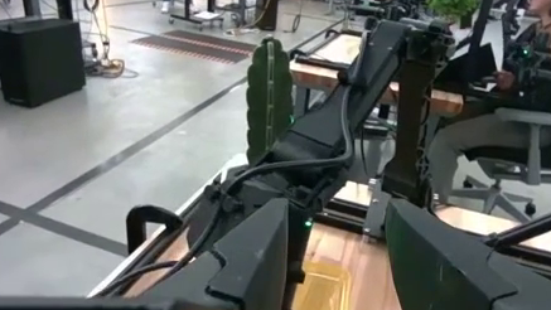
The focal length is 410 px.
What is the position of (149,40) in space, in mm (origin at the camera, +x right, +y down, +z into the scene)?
(-1572, -1436, 5224)

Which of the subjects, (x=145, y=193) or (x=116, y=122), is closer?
(x=145, y=193)

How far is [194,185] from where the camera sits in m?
2.44

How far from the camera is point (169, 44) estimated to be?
203.44 inches

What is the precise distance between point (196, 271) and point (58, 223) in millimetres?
2267

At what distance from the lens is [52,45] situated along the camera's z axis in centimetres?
326.4

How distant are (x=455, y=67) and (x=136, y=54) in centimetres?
402.7

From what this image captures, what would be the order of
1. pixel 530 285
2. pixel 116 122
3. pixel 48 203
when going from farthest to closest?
pixel 116 122 → pixel 48 203 → pixel 530 285

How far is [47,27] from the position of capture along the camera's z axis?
3212mm

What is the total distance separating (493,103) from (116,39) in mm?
4760

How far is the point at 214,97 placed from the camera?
3732 millimetres

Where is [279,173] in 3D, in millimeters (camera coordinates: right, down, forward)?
(5, 18, 404)

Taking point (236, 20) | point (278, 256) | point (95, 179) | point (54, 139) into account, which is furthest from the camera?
point (236, 20)

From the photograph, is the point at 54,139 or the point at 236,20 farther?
the point at 236,20

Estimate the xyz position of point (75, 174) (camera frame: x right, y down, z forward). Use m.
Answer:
(-1.157, 0.112, 2.456)

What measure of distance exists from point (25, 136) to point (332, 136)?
2.94 m

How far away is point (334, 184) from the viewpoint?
0.41 metres

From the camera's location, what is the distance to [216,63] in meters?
4.64

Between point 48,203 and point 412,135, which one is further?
point 48,203

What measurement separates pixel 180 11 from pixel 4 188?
4.24m

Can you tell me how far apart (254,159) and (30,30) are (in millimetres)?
3161

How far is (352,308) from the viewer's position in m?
0.61

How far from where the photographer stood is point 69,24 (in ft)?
11.13
